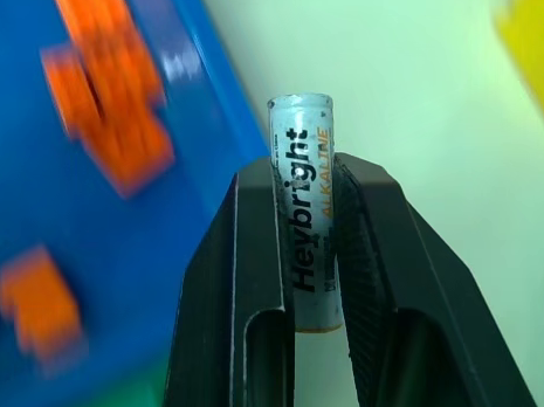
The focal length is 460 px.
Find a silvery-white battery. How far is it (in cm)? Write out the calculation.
Location: (305, 206)
Opposite edges: (299, 95), (311, 332)
Size in pixels = sqrt((311 - 299)**2 + (332 - 95)**2) = 237 px
Real size ~ 4.4 cm
Depth = focal length * real size / size in pixels = 460 * 4.4 / 237 = 8.5 cm
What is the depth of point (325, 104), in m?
0.090
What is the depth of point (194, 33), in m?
0.179
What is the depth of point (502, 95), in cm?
32.8
